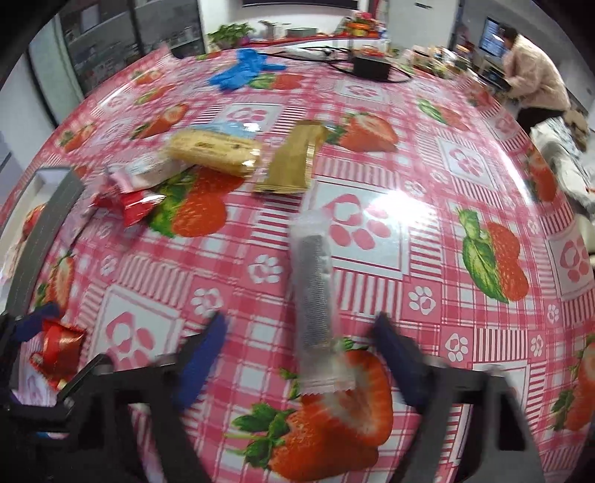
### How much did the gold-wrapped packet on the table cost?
The photo doesn't show its price, so I can't tell.

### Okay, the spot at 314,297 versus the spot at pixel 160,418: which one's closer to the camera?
the spot at pixel 160,418

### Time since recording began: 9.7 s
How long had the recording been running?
9.7 seconds

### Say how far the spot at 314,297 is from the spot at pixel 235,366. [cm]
5.5 cm

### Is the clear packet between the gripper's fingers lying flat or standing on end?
It is lying flat on the table.

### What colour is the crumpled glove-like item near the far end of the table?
It is blue.

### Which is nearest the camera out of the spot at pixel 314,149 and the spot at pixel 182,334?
the spot at pixel 182,334

